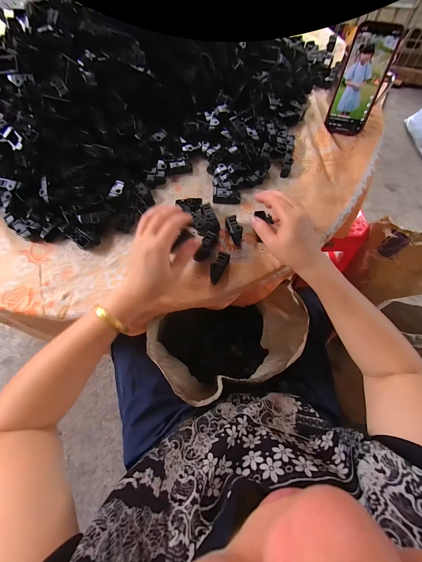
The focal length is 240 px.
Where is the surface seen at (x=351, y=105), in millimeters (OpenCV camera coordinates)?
(263, -329, 441)

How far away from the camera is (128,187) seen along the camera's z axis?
16.21 inches

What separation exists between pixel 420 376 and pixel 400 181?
129.1 cm

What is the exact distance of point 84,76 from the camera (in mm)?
368

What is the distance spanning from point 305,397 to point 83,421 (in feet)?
2.866

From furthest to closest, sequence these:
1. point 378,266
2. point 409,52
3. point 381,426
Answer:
1. point 409,52
2. point 378,266
3. point 381,426

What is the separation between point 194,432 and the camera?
1.063 ft

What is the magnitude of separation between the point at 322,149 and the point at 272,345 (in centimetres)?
42.4

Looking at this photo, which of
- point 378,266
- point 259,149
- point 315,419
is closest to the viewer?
point 315,419

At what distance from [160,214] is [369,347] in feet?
1.133

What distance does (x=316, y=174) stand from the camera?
0.424 m

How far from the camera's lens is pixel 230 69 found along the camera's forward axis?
1.504ft

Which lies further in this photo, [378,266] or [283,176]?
[378,266]

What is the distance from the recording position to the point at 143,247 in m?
0.289

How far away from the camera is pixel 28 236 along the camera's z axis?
1.255 feet

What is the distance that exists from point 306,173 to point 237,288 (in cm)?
25.7

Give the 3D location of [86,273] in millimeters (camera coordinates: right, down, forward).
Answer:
(-195, -11, 369)

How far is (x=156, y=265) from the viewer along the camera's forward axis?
28.8 cm

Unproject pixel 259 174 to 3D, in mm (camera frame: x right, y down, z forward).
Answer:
(86, -189, 420)

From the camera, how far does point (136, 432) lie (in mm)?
473

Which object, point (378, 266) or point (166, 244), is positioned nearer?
point (166, 244)

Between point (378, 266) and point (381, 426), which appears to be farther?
point (378, 266)

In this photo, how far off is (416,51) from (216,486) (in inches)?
81.79
